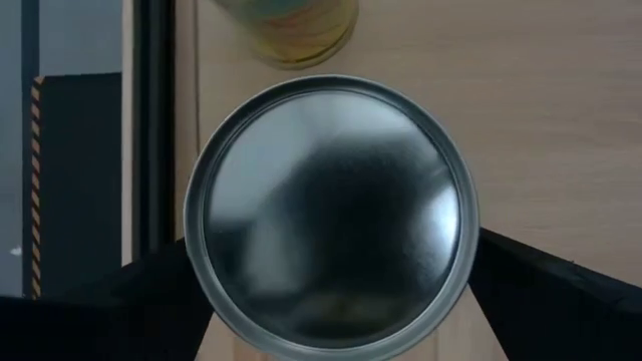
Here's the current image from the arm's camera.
Measured from the camera, the closer of the spot at [307, 86] and the spot at [553, 248] is the spot at [307, 86].
Comparing the spot at [265, 45] with the spot at [128, 19], the nearer to the camera is the spot at [265, 45].
For the spot at [251, 219] versus the spot at [1, 144], closer to the camera is the spot at [251, 219].
From the lens, the spot at [42, 85] is about 119.8 centimeters away.
The vector from the spot at [251, 219] to the spot at [553, 248] has a length of 15.7 centimeters.
